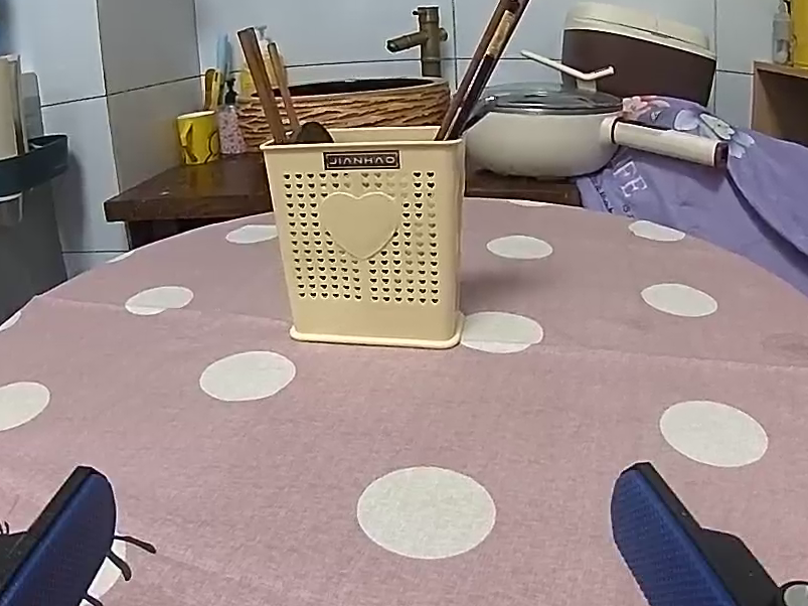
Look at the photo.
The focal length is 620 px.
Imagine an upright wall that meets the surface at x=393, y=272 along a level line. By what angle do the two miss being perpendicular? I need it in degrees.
89 deg.

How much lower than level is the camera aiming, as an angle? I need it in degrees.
24 deg.

